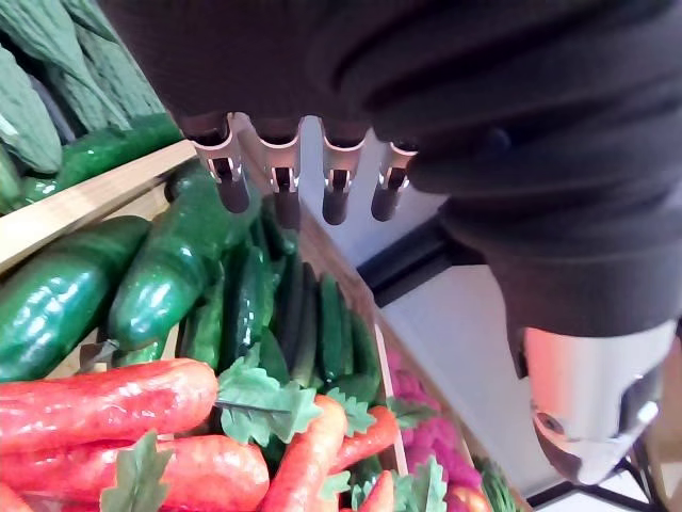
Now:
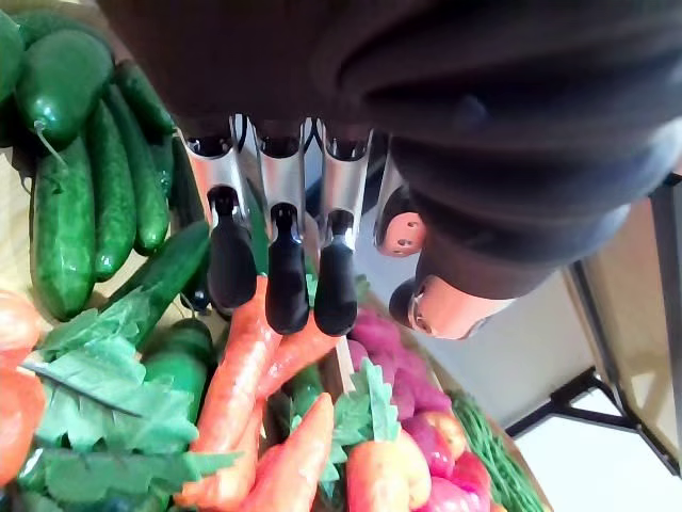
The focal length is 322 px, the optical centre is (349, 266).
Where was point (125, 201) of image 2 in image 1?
[263, 302]
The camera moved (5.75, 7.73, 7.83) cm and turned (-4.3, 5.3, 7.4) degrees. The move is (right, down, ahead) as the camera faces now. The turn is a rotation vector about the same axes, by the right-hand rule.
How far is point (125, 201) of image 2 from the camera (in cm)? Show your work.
Same point in image 1: (263, 302)
Lens distortion: small
With the camera's turn undone = (263, 302) rotated by (4.3, -5.3, -7.4) degrees = (235, 291)
Shift in x = 235 - 125 = 110 px
Pixels from centre = 235 - 349 = -114 px
Depth = (focal length × move right - pixels from centre × move ahead) / shift = (322 × 5.75 - (-114) × 7.83) / 110 = (1851.5 - (-892.62)) / 110 = 2744.12 / 110 = 24.9 cm
